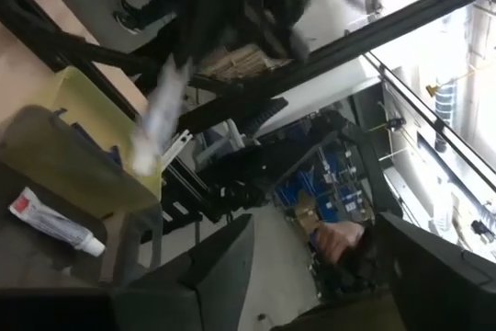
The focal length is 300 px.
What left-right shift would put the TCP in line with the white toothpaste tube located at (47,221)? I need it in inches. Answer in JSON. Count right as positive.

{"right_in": -10.6}

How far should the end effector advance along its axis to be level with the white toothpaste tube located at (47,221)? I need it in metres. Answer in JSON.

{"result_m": 0.176}

